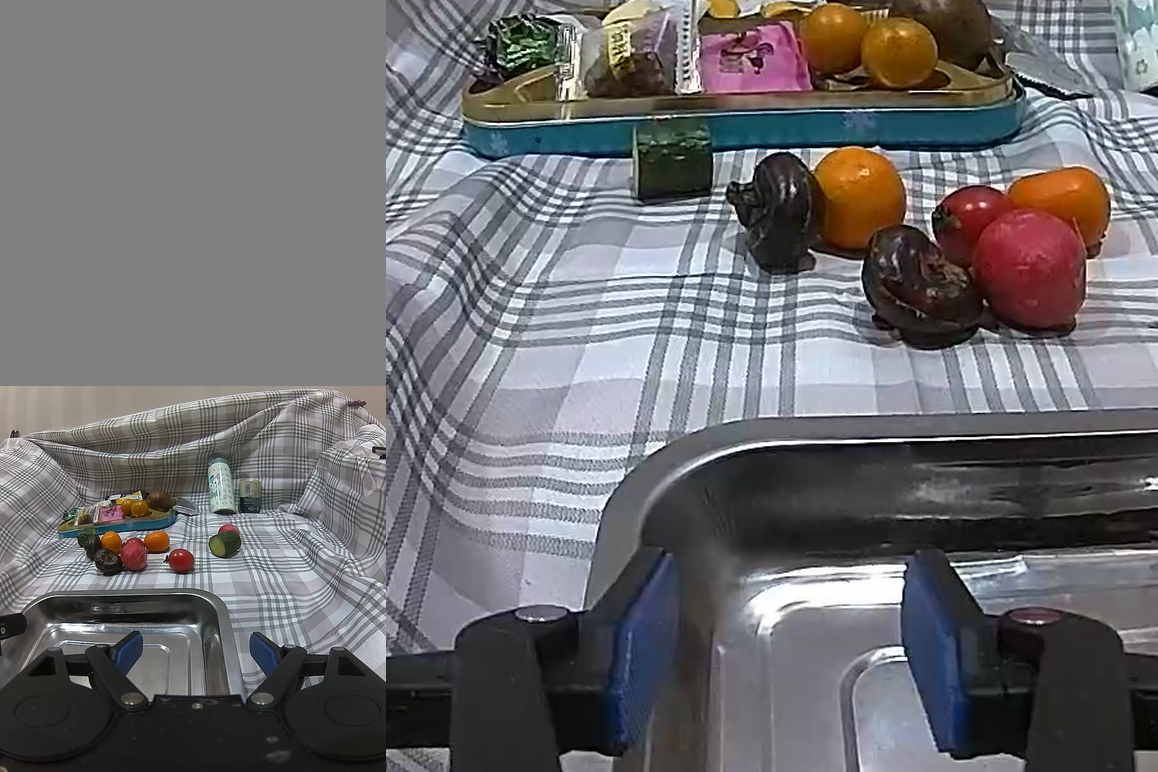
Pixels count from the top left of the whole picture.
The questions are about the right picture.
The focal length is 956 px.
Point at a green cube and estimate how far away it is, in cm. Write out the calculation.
Location: (674, 158)
Edges: (673, 119), (673, 202)
Size in pixels = 202 - 119 = 83 px
True size ≈ 3.9 cm
Distance from the camera = focal length × true size / size in pixels = 956 × 3.9 / 83 = 44.9 cm
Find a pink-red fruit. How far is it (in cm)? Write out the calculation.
Location: (1027, 270)
Edges: (1029, 208), (1029, 332)
Size in pixels = 332 - 208 = 124 px
True size ≈ 4.4 cm
Distance from the camera = focal length × true size / size in pixels = 956 × 4.4 / 124 = 33.9 cm
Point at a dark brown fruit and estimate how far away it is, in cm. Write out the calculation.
Location: (919, 288)
Edges: (869, 248), (967, 339)
Size in pixels = √((967 - 869)² + (339 - 248)²) = 134 px
True size ≈ 4.7 cm
Distance from the camera = focal length × true size / size in pixels = 956 × 4.7 / 134 = 33.5 cm
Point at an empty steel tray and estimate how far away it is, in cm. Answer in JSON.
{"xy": [1044, 435], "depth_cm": 26.3}
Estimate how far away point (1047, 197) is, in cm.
37.7
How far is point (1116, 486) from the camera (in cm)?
26.4
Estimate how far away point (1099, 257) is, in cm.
38.7
